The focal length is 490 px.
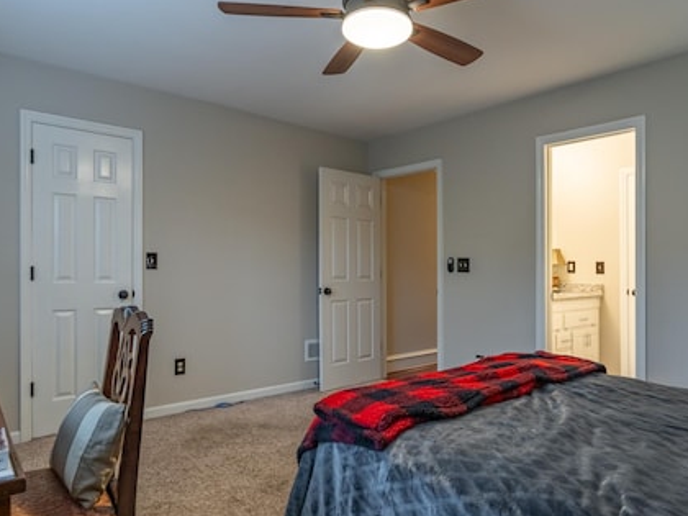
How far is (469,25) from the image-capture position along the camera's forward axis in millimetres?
2655

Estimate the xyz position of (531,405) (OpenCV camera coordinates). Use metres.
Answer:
(0.68, 0.53, 1.71)

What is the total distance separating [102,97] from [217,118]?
84 cm

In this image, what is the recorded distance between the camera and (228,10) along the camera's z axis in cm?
205

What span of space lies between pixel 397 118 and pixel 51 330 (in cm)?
312

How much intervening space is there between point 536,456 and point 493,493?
21 centimetres

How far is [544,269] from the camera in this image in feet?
11.8

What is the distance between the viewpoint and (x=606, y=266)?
4.57 metres

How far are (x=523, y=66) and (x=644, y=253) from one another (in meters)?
1.44

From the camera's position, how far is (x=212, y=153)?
157 inches

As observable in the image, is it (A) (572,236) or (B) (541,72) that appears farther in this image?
(A) (572,236)

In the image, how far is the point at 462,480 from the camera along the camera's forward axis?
1190 millimetres

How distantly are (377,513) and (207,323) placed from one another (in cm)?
284

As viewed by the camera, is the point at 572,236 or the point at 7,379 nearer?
the point at 7,379

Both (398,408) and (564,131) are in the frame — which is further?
(564,131)

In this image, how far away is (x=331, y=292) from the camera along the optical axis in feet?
14.7

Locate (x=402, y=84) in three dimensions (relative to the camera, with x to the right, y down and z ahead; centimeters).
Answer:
(41, -122, 348)

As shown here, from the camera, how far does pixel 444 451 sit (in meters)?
1.31

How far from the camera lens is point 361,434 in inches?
57.5

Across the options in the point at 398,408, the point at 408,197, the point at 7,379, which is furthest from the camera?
the point at 408,197

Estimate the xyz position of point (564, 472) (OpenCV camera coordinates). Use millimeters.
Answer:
(545, 531, 1165)

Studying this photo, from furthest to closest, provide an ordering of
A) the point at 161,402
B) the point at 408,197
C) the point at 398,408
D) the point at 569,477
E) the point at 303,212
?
1. the point at 408,197
2. the point at 303,212
3. the point at 161,402
4. the point at 398,408
5. the point at 569,477

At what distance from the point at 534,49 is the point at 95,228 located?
308 centimetres
